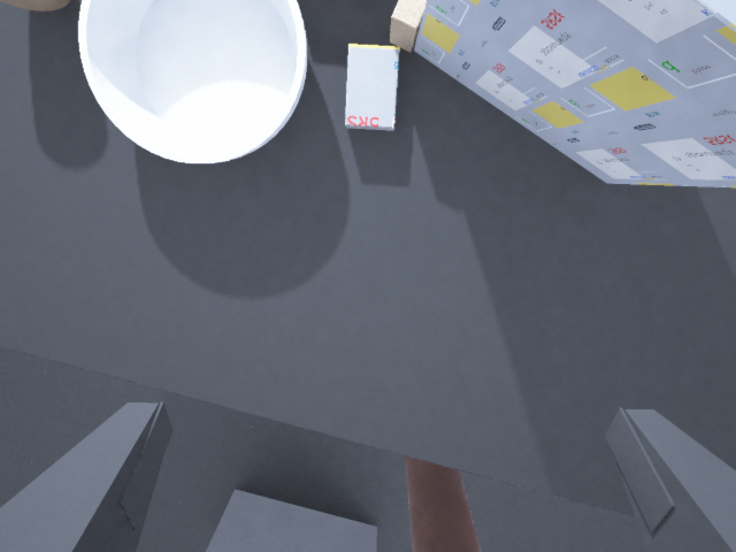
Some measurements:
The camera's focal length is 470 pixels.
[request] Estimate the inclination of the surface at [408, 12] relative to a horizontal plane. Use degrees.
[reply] 0°
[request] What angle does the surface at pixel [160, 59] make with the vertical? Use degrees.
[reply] 90°
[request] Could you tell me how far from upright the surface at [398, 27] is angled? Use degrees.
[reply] 1°
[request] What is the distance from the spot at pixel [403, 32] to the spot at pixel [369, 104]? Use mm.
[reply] 51 mm
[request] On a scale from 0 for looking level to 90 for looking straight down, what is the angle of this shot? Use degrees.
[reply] 78°
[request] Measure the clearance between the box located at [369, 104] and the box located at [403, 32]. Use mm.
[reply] 4 mm
